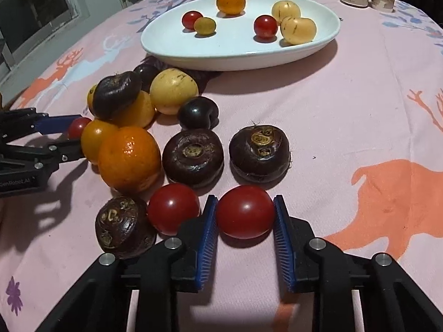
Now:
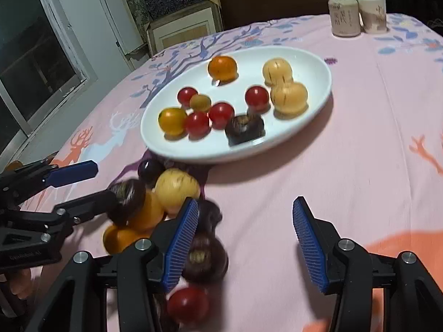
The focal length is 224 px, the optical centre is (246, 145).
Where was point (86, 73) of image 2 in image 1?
[79, 9]
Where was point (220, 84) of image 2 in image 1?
[226, 16]
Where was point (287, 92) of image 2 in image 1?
[299, 23]
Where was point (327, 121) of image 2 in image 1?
[330, 60]
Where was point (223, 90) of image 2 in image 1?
[228, 21]
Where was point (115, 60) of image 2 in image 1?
[111, 0]
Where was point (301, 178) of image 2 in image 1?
[304, 97]
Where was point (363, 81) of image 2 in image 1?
[366, 39]
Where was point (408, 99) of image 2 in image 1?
[407, 62]
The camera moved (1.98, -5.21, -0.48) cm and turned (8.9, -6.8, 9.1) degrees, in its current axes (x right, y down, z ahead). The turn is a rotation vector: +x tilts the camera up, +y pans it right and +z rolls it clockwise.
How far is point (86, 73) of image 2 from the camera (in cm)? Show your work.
Same point in image 1: (79, 9)
Lens distortion: too large to triangulate
Depth by eye ≈ 116.5 cm
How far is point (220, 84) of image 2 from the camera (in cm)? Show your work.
Same point in image 1: (226, 16)
Lens distortion: too large to triangulate
Depth by eye ≈ 35.5 cm
